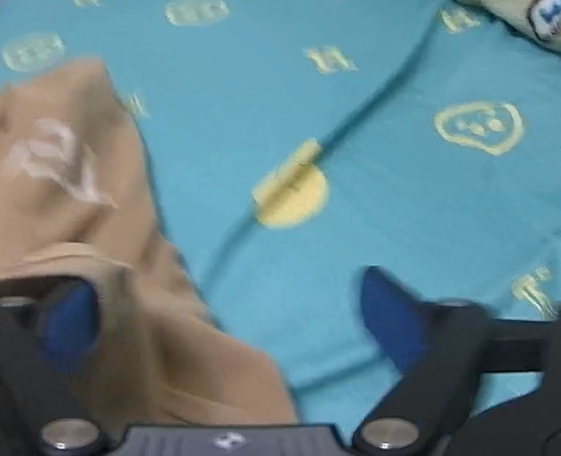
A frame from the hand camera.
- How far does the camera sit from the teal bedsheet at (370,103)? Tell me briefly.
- Depth: 0.450m.
